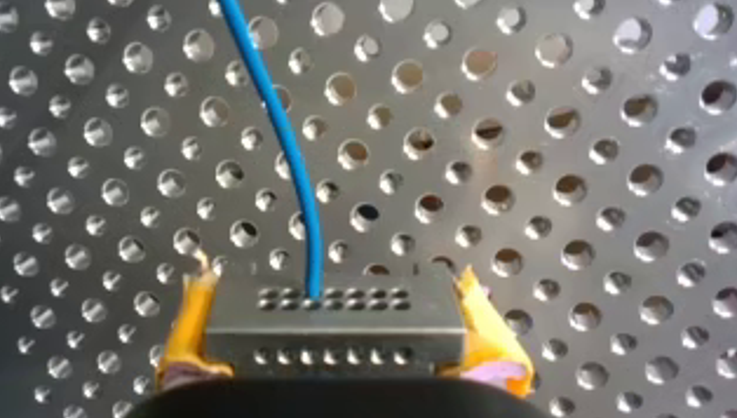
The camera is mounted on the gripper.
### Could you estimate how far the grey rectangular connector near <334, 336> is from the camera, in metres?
Roughly 0.109 metres from the viewpoint.

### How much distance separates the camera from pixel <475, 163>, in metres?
I'd estimate 0.210 metres.

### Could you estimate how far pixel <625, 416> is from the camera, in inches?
Pixel <625, 416> sits about 9.0 inches away.

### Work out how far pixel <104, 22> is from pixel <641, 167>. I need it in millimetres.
About 165 millimetres, straight-line.

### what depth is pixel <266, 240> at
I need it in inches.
Its depth is about 8.9 inches.

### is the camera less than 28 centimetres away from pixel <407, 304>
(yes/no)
yes

